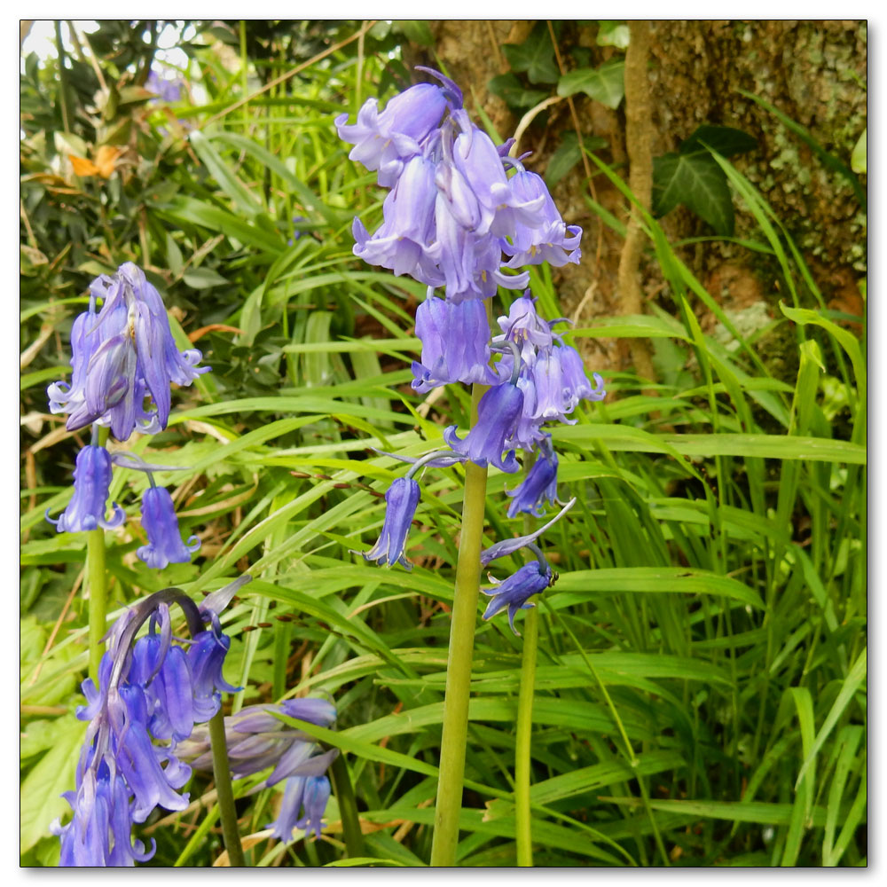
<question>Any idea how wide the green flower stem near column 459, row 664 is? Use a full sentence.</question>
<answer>The width of the green flower stem near column 459, row 664 is 0.005 m.</answer>
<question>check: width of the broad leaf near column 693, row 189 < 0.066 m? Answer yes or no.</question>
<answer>Yes.</answer>
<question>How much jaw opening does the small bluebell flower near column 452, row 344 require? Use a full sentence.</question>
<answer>To fit around the small bluebell flower near column 452, row 344, the fingers should spread 0.015 m.</answer>
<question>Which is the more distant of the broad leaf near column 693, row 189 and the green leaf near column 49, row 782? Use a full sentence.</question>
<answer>Of the broad leaf near column 693, row 189 and the green leaf near column 49, row 782, the one with the larger depth is the broad leaf.</answer>
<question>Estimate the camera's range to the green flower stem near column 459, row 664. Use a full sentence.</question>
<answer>Relative to the camera, the green flower stem near column 459, row 664 sits at a depth of 0.313 m.</answer>
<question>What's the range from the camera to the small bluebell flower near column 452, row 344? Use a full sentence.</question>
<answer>The distance from the camera to the small bluebell flower near column 452, row 344 is 0.299 m.</answer>
